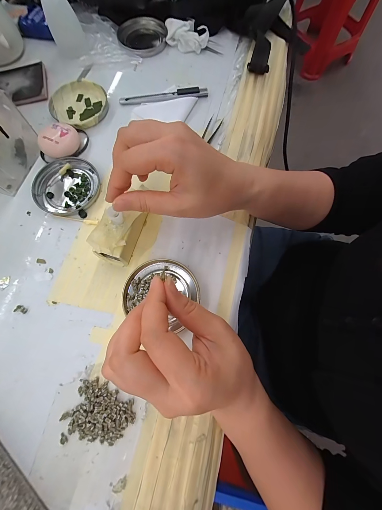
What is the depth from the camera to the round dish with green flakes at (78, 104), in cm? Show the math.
Edges: (48, 104), (108, 104)
Actual size parallel to the image plane: about 8.5 cm
Apparent size = 108 - 48 = 60 px
Focal length: about 210 px
Depth = focal length * actual size / apparent size = 210 * 8.5 / 60 = 29.8 cm
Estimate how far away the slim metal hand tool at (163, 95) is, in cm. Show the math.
Edges: (119, 100), (208, 91)
Actual size parallel to the image plane: about 12.8 cm
Apparent size = sqrt((208 - 119)^2 + (100 - 91)^2) = 89 px
Depth = focal length * actual size / apparent size = 210 * 12.8 / 89 = 30.2 cm
